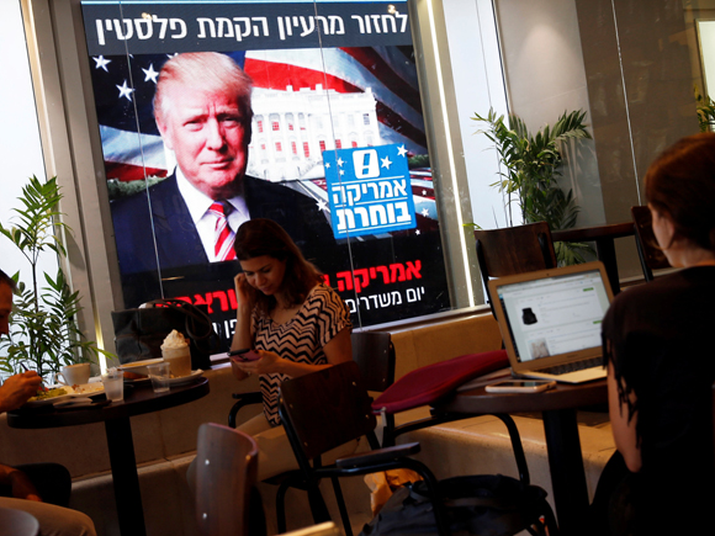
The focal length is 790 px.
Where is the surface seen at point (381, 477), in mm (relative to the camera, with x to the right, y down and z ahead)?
(92, 806, 3032)

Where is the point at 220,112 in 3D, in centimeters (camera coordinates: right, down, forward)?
(-94, -107, 537)

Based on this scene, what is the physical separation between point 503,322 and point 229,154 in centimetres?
370

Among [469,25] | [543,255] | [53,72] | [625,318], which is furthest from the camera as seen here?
[469,25]

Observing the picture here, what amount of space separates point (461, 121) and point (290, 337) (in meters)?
3.41

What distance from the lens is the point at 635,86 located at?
6600mm

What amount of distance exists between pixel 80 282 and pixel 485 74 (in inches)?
132

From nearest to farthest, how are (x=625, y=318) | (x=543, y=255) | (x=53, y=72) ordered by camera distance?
(x=625, y=318) < (x=543, y=255) < (x=53, y=72)

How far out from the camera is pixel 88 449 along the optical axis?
3.56m

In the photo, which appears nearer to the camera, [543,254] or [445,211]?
[543,254]

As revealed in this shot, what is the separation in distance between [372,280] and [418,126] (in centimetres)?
121

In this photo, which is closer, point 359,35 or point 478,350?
point 478,350

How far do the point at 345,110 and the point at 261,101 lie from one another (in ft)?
1.95

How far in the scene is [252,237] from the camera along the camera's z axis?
9.88 feet

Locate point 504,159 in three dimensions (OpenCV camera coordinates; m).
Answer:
(1.13, -0.84, 6.10)

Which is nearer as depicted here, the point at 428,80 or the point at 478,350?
the point at 478,350

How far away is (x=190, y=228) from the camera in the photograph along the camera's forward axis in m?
5.24

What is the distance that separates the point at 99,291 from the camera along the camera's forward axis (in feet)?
16.2

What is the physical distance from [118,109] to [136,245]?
0.90 metres

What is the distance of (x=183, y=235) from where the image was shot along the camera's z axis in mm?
5214

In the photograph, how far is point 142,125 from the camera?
16.8ft

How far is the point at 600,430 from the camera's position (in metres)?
3.00

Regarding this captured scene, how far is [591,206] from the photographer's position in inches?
254
